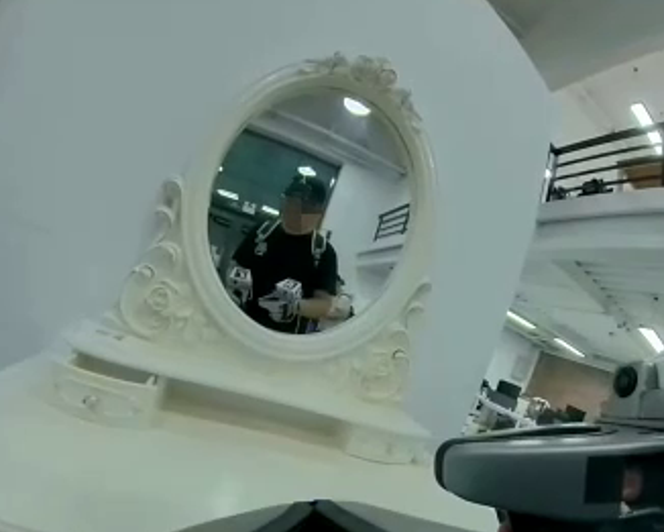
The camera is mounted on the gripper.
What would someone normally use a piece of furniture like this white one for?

Grooming and getting ready

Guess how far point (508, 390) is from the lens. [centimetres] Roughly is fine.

443 centimetres.

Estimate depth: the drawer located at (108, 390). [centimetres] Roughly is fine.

35 centimetres.

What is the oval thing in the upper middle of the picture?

A mirror with an ornate frame

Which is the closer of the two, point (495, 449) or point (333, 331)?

Point (495, 449).

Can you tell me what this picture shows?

A white vanity table with a carved oval mirror reflects a person in a black top and cap, with a large bright indoor space and an upper-level railing off to the right.

